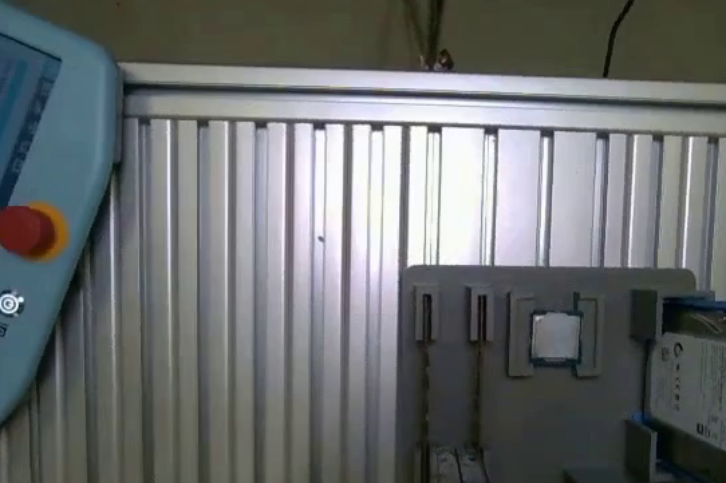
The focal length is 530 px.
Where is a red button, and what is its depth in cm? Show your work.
Position in the image: (23, 232)
Edge pixels: (17, 253), (32, 208)
Apparent size = √((32 - 17)² + (253 - 208)²) = 47 px
Actual size ≈ 2.8 cm
Depth = focal length × actual size / apparent size = 530 × 2.8 / 47 = 31.6 cm
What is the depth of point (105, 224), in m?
0.36
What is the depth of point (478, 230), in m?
0.37
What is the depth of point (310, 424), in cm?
37.7
